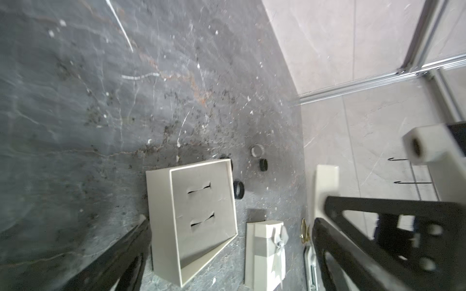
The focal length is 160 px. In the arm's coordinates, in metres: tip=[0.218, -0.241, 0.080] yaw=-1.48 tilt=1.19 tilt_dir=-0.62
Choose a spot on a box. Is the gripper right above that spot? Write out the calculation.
Box: pixel (190, 191)
Spot straight below the gripper: (177, 224)
Gap right in the picture ≈ 0.009 m
Gap up in the picture ≈ 0.022 m
Picture right, in the arm's axes = (cos(yaw), sin(yaw)) = (cos(-1.48), sin(-1.48)) = (0.091, -0.996)
Picture up, in the arm's axes = (-sin(yaw), cos(yaw)) = (0.996, 0.091)
Move = gap right × picture right + gap up × picture up = 0.009 × (0.091, -0.996) + 0.022 × (0.996, 0.091) = (0.023, -0.007) m
Target = tip + move = (0.218, -0.241) + (0.023, -0.007) = (0.241, -0.248) m
Length of the move = √(0.023² + (-0.007)²) = 0.024 m
Lined up (within 0.02 m)? 0.024 ≥ 0.02, so no
